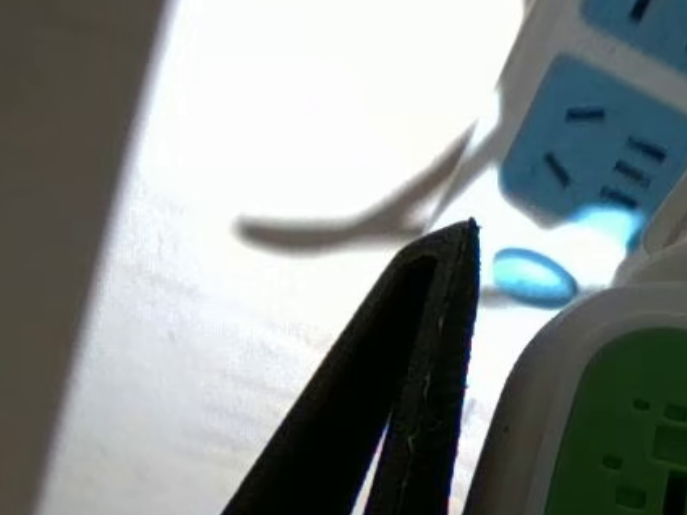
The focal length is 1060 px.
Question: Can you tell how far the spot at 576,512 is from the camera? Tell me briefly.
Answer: From the viewpoint of this photo, the spot at 576,512 is 8.0 centimetres away.

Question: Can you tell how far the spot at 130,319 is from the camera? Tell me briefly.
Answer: From the viewpoint of this photo, the spot at 130,319 is 32.3 centimetres away.

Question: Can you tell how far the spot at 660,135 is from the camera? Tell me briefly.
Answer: From the viewpoint of this photo, the spot at 660,135 is 21.4 centimetres away.

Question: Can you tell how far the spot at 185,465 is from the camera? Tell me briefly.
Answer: From the viewpoint of this photo, the spot at 185,465 is 34.9 centimetres away.

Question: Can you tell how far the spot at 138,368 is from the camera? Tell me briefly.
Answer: From the viewpoint of this photo, the spot at 138,368 is 33.2 centimetres away.

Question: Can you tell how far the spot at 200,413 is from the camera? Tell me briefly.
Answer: From the viewpoint of this photo, the spot at 200,413 is 33.5 centimetres away.

